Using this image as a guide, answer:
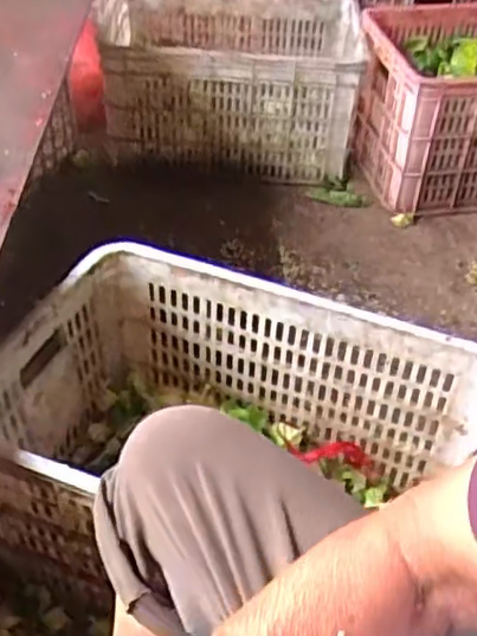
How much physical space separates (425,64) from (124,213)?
65.9 cm

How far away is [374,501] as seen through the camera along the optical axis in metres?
1.00

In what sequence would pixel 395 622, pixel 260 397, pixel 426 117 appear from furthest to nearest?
1. pixel 426 117
2. pixel 260 397
3. pixel 395 622

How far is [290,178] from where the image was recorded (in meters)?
1.57

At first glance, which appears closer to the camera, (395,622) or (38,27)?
(395,622)

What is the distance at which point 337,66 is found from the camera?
56.20 inches

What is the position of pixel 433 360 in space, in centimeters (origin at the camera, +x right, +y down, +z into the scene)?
(22.6, 5.0, 87.6)

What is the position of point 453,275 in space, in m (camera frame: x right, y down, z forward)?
(0.400, -0.077, 1.419)

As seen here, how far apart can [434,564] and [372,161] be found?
4.197ft

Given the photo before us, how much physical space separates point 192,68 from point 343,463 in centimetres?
81.0

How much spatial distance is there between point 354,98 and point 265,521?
3.835 ft

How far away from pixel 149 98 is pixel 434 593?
1.31 meters

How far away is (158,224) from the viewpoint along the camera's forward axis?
5.073ft

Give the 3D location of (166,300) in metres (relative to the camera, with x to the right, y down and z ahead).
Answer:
(-0.093, -0.021, 0.988)

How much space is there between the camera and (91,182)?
153.5cm

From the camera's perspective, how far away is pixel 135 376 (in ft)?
3.61

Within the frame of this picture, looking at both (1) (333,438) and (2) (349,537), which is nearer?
(2) (349,537)

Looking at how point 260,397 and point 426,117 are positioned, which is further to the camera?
point 426,117

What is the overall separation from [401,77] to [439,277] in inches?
14.03

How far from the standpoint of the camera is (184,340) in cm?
103.2

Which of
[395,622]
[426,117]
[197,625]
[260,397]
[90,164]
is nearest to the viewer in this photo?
[395,622]

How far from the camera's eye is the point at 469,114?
1.39 m

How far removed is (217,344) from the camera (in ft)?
3.30
